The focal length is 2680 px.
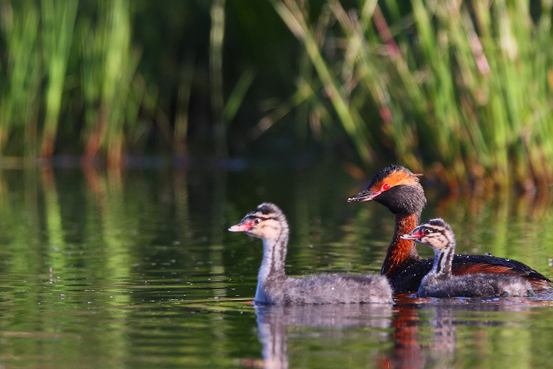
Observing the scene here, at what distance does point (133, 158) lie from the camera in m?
46.4

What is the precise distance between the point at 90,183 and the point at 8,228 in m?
10.6

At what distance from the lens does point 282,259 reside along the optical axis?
1647cm

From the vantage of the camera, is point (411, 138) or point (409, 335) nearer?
point (409, 335)

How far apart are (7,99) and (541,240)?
18128 millimetres

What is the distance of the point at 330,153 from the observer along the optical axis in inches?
1888

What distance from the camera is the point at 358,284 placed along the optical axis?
1598 centimetres

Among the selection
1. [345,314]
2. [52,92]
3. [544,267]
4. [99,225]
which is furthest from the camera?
[52,92]

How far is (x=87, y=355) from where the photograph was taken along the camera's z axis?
12.9m

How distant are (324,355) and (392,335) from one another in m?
1.14

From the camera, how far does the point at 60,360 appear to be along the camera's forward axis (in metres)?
12.6

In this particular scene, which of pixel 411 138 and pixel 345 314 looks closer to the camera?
pixel 345 314

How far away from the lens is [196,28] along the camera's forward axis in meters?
46.9

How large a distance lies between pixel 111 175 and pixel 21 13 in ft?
9.05

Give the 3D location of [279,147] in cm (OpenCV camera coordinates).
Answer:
(6, -69, 5016)

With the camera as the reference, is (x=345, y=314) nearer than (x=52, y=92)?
Yes

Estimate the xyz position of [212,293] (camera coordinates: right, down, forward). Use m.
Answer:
(-0.41, 0.69, 17.11)

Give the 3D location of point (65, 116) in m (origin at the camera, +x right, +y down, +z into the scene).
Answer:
(-3.63, -1.16, 46.14)

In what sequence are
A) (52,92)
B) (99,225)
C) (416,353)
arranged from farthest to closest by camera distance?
(52,92)
(99,225)
(416,353)

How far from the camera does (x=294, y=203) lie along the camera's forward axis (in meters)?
31.3

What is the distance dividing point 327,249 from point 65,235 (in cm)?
358

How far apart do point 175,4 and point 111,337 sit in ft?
105

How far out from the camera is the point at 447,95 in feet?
94.4
